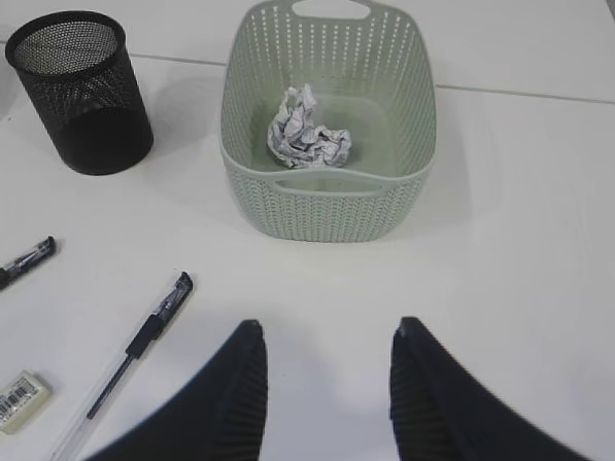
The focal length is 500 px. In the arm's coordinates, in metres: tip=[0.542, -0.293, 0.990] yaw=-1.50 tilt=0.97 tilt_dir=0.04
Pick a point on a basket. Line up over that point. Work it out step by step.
Basket: at (327, 212)
Spot straight below the gripper: (306, 455)
Gap right in the image ~ 0.013 m
Gap up in the image ~ 0.148 m
Image right, in the arm's axes = (cos(yaw), sin(yaw)) = (cos(-1.50), sin(-1.50)) = (0.071, -0.997)
Image up, in the arm's axes = (-sin(yaw), cos(yaw)) = (0.997, 0.071)
Move = gap right * image right + gap up * image up = 0.013 * (0.071, -0.997) + 0.148 * (0.997, 0.071) = (0.148, -0.002) m
Goal = tip + move = (0.542, -0.293) + (0.148, -0.002) = (0.690, -0.295) m
Distance to move = sqrt(0.148**2 + (-0.002)**2) = 0.148 m
Lined up before moving (within 0.02 m)? 0.148 >= 0.02, so no
